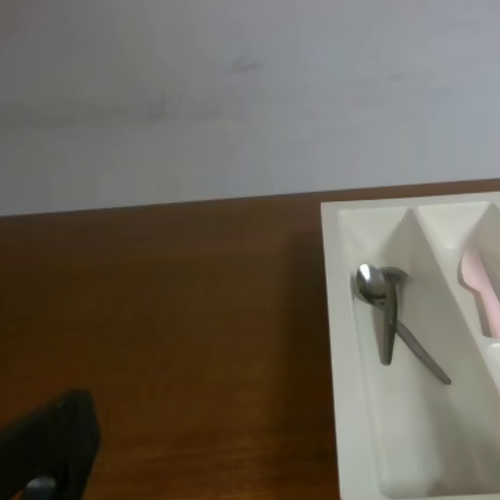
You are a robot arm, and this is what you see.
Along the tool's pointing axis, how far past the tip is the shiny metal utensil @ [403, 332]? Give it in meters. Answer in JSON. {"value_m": 0.222}
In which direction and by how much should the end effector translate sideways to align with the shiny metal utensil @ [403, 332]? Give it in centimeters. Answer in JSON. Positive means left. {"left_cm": -7.1}
